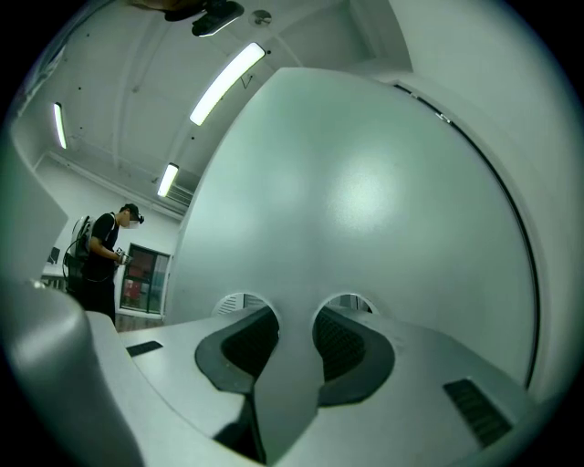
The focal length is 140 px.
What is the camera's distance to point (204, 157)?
252.1cm

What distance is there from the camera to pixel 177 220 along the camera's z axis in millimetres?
3485

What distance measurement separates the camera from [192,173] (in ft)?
9.350

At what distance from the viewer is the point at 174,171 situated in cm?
185.1

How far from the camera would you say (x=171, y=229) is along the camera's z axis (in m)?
3.272

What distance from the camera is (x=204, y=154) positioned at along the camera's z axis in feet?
8.097

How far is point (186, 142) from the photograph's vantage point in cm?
211.0

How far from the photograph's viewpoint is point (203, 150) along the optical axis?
2.376m
